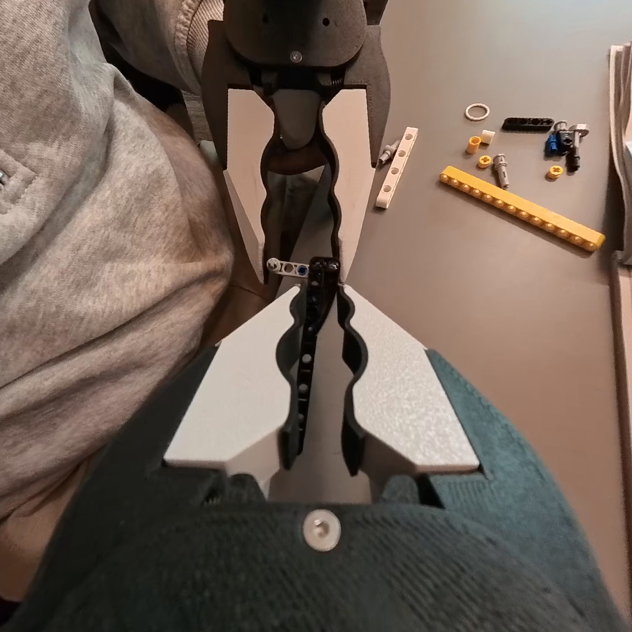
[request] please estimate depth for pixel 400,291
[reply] 19.5 cm
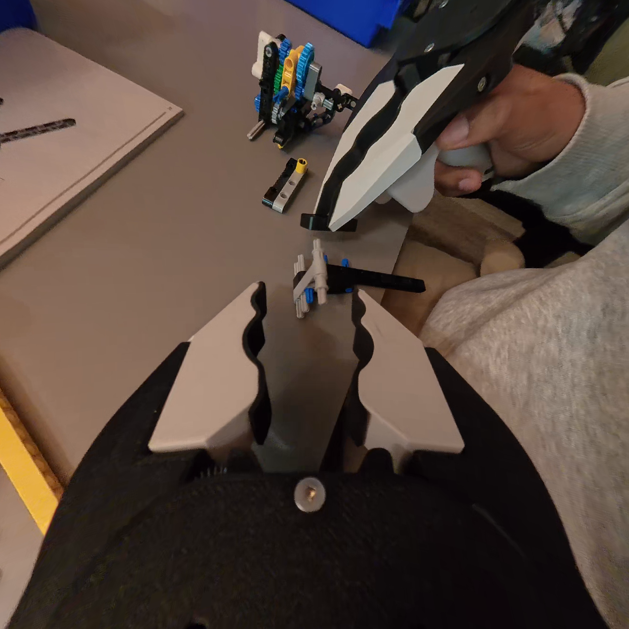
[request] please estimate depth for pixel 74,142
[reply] 17.0 cm
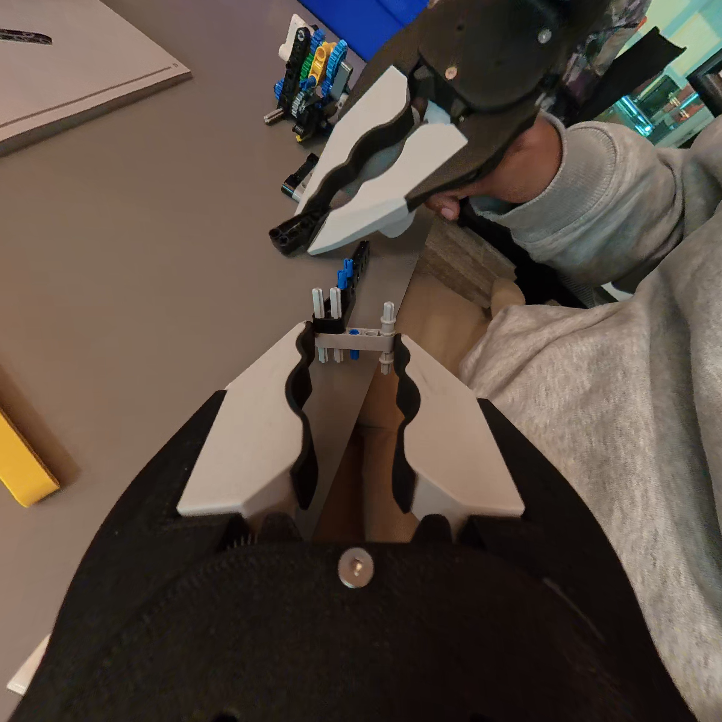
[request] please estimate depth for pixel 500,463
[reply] 7.3 cm
